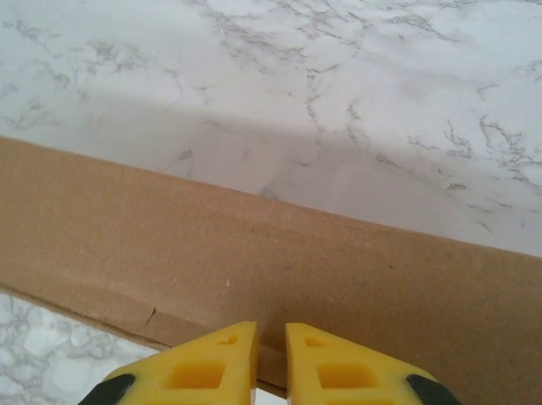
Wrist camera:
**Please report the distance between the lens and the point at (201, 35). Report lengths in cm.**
~35.7 centimeters

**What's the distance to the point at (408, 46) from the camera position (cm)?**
~30.3 centimeters

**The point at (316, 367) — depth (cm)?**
~6.8 centimeters

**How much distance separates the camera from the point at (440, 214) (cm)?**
~25.1 centimeters

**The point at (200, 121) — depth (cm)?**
~32.1 centimeters

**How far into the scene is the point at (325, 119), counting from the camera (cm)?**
~29.6 centimeters

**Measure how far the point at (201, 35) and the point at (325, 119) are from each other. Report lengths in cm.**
~16.8 centimeters

